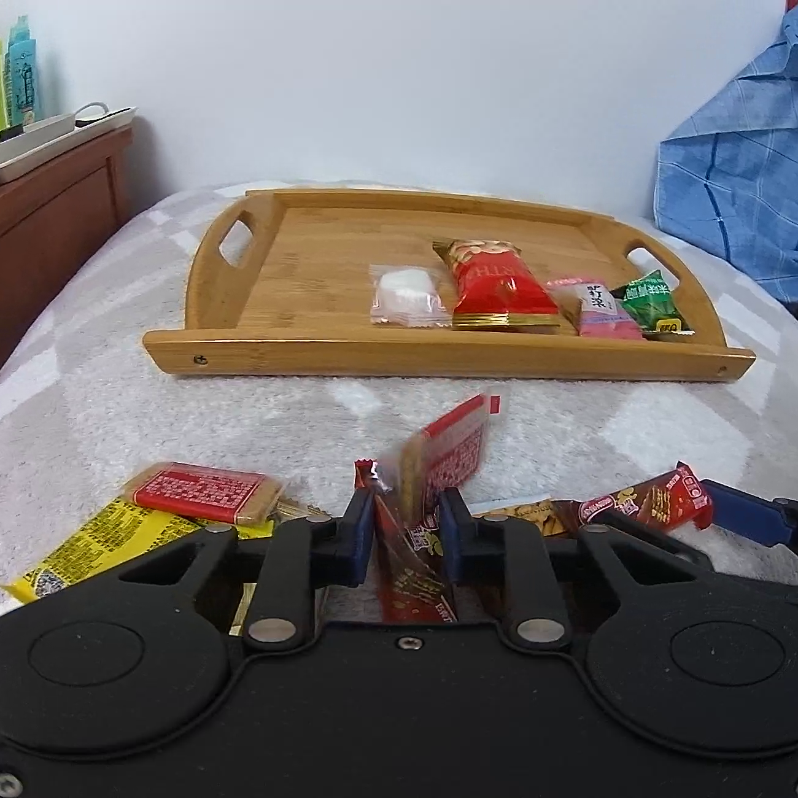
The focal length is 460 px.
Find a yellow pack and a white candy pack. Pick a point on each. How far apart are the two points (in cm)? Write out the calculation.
Yellow pack: at (105, 547), depth ≈ 13.5 cm
White candy pack: at (409, 295), depth ≈ 25.9 cm
Offset across the image ≈ 15.8 cm
Depth offset = 25.9 − 13.5 = 12.4 cm
Total distance = √(offset across the image² + depth offset²) = √(15.8² + 12.4²) = 20.1 cm
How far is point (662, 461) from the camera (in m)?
0.216
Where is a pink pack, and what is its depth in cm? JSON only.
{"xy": [599, 307], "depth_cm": 25.9}
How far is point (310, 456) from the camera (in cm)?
20.3
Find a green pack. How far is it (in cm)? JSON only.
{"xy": [651, 304], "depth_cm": 27.3}
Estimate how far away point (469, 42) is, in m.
0.491
